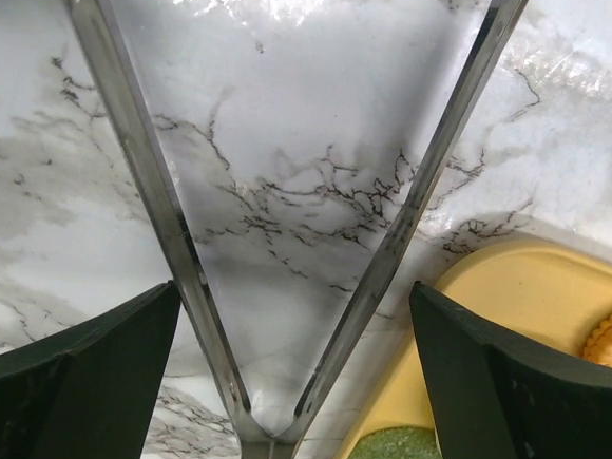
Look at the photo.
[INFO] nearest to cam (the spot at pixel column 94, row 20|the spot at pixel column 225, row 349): The spot at pixel column 94, row 20.
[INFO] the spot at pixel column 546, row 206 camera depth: 0.150 m.
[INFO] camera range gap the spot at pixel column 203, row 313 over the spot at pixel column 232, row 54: 0.037 m.
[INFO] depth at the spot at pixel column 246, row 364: 0.182 m.
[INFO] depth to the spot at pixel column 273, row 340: 0.177 m.
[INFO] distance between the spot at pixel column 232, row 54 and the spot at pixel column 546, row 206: 0.123 m.
